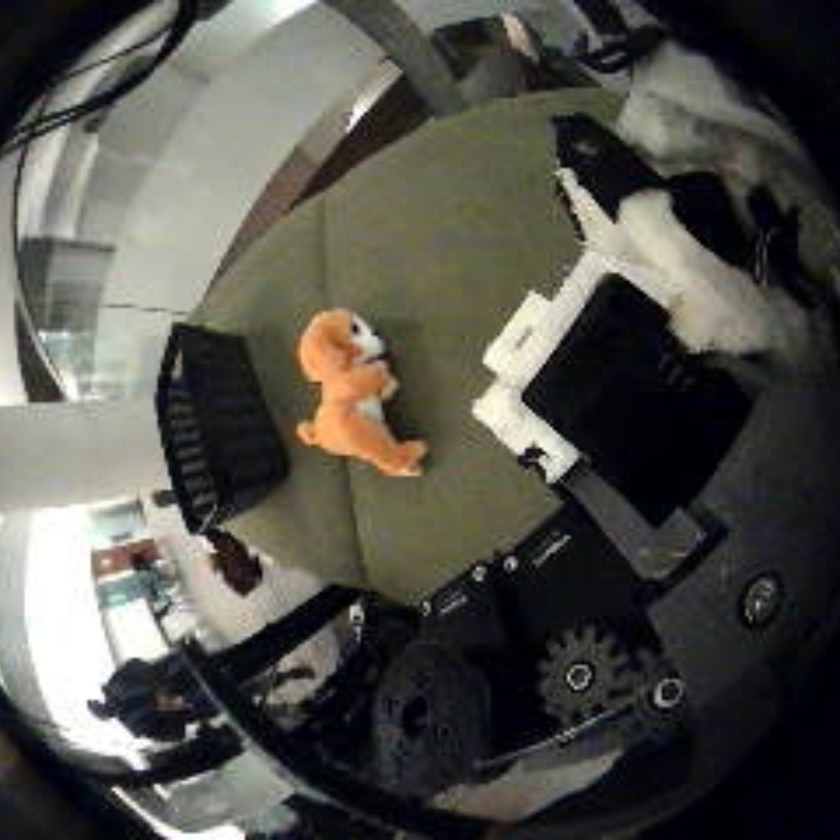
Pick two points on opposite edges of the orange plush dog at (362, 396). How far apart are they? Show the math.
Physical size ≈ 15.4 cm
Edge pixels: (362, 320), (362, 460)
Size in pixels = 460 - 320 = 140 px
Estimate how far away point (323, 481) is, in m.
0.405
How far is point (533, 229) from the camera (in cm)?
22.7
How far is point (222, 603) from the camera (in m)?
2.265
